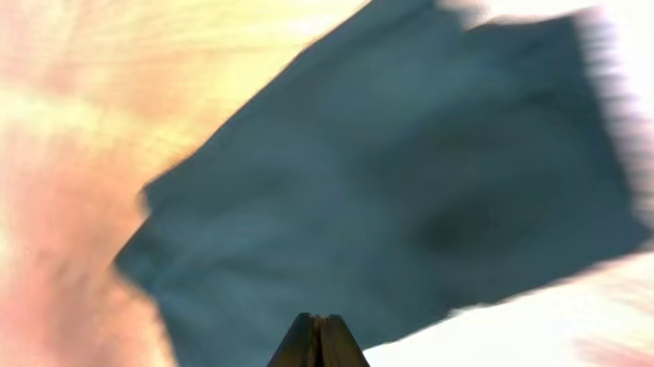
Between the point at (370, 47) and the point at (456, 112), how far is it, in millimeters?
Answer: 63
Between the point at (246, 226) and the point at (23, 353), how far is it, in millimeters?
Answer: 370
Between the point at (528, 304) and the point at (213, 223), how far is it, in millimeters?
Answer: 214
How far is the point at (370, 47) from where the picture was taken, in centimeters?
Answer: 23.2
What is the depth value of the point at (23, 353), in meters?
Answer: 0.436
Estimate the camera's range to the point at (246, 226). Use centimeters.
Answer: 28.1
